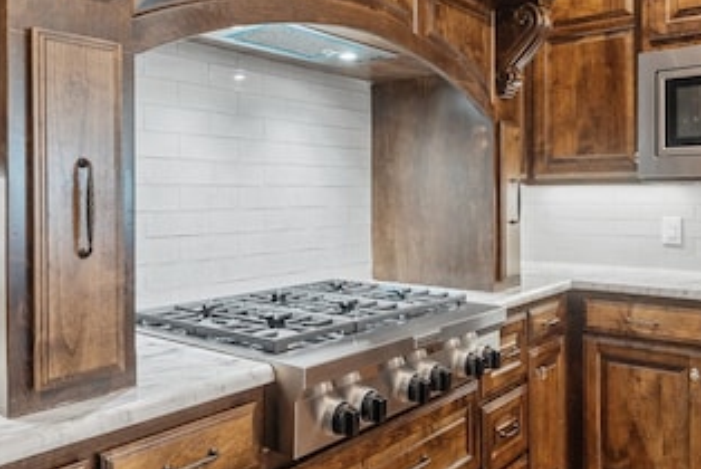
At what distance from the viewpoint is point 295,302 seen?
2.20 m

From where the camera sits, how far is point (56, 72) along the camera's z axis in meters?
1.24

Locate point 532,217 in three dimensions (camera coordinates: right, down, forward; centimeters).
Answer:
(95, -9, 359)

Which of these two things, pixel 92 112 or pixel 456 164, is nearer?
pixel 92 112

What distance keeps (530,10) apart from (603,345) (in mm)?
1363

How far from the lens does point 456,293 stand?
99.8 inches

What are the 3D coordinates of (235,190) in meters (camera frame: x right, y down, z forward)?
(-0.39, -0.15, 2.34)

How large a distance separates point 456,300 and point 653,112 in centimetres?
125

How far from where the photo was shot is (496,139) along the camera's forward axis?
8.75ft

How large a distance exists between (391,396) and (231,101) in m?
1.11

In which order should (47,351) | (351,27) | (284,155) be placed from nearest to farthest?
(47,351) → (351,27) → (284,155)

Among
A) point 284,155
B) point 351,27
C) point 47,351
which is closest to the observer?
point 47,351

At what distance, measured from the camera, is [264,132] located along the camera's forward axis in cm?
244

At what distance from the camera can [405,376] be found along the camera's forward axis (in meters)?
1.84

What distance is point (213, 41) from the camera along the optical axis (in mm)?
2179

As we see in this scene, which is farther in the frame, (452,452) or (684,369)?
(684,369)

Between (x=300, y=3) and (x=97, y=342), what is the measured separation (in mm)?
979

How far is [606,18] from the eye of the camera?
9.76 feet

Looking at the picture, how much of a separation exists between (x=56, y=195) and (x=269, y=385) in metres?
0.61

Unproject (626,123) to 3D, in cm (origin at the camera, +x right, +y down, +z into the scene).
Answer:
(119, -48, 296)

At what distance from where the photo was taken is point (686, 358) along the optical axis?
262cm

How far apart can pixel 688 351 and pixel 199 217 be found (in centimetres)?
187

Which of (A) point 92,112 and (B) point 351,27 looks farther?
(B) point 351,27
